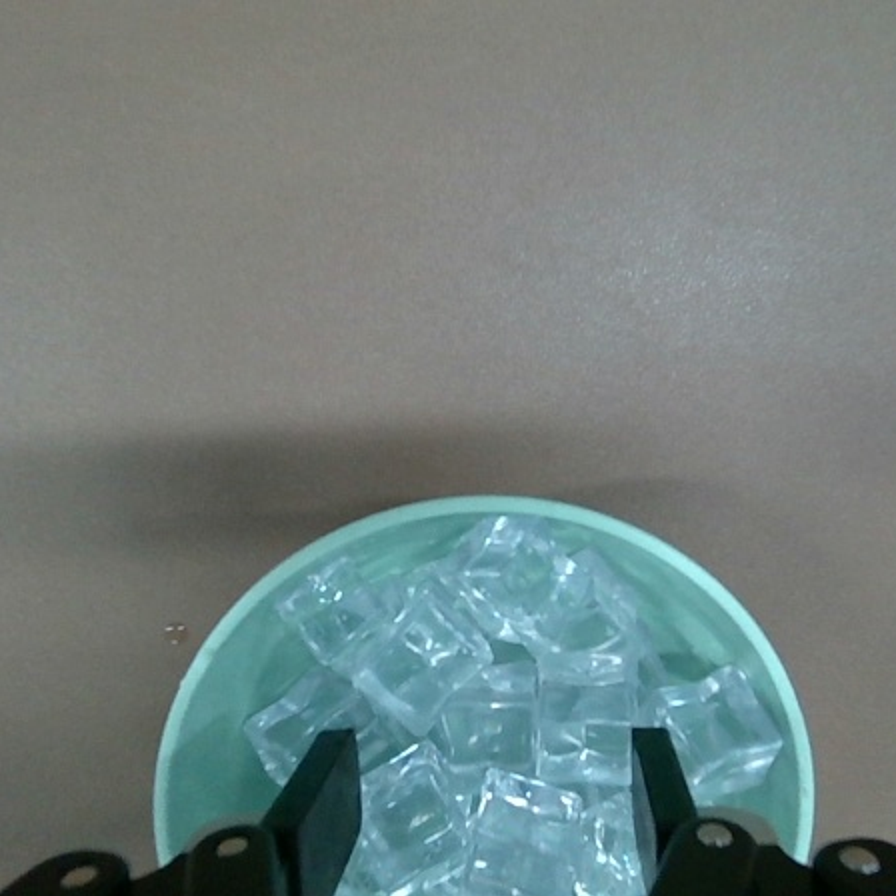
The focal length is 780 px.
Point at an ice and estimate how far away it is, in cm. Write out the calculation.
Pixel: (725, 735)
Endpoints: (694, 684), (748, 787)
Apparent size = √((748 - 694)² + (787 - 684)²) = 116 px
Physical size ≈ 2.5 cm
Depth = focal length × physical size / apparent size = 780 × 2.5 / 116 = 16.8 cm
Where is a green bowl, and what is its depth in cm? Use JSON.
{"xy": [209, 781], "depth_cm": 16.4}
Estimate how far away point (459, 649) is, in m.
0.180
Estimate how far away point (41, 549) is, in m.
0.197
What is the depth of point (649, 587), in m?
0.172
